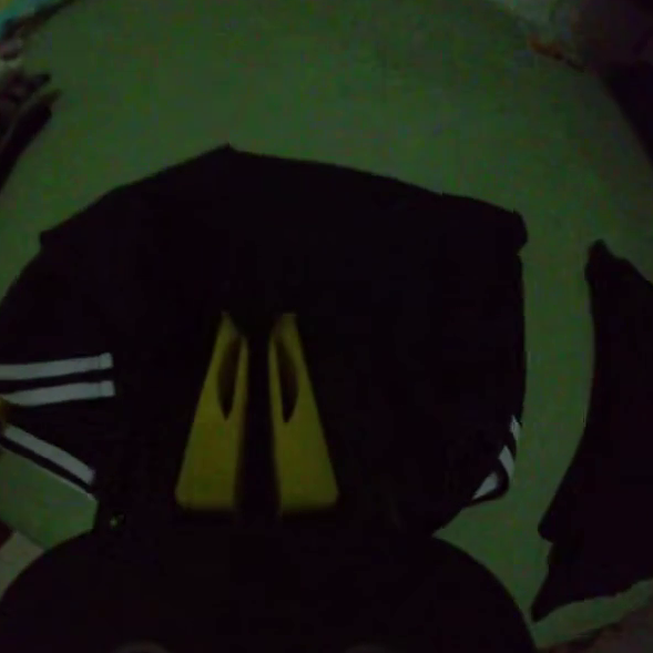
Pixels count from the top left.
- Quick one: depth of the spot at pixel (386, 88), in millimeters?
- I'd estimate 390 millimeters.
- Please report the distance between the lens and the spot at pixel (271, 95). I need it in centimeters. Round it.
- The depth is 35 centimeters.
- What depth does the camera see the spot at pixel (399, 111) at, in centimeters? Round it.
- Close to 38 centimeters.
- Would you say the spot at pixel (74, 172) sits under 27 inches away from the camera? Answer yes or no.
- yes
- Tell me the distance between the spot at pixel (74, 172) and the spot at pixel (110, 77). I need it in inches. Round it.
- Best guess: 9 inches.
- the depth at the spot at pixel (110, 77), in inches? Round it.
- I'd estimate 13 inches.
